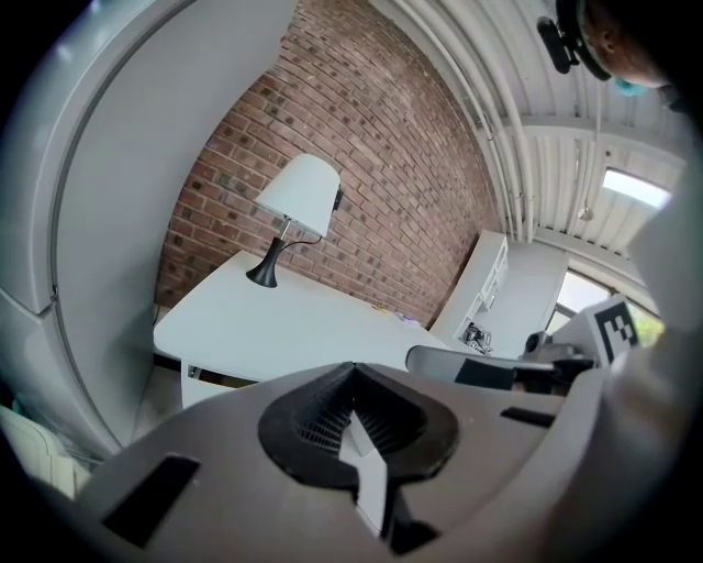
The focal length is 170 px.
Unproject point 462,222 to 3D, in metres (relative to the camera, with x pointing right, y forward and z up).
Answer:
(1.069, 1.367, 0.526)

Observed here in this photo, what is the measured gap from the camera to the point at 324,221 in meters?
0.436

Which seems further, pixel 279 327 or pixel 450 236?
pixel 450 236

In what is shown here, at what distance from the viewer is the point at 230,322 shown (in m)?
0.239

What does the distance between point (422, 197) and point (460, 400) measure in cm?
122.7

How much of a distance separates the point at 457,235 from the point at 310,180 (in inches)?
59.85

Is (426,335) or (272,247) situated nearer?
(272,247)

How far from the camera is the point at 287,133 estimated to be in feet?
1.802

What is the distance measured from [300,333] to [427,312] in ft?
5.153

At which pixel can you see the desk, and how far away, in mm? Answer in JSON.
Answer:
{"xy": [287, 331], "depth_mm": 314}

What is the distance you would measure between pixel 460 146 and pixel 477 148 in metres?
0.365

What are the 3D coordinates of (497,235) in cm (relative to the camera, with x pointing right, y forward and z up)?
(152.3, 137.4, 43.7)

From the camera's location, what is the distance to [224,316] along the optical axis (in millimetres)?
244

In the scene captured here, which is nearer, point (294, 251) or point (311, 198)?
point (311, 198)

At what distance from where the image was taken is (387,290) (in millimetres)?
1170

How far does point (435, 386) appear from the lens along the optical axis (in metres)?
0.062

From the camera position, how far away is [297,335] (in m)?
0.319

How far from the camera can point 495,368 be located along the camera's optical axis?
73mm
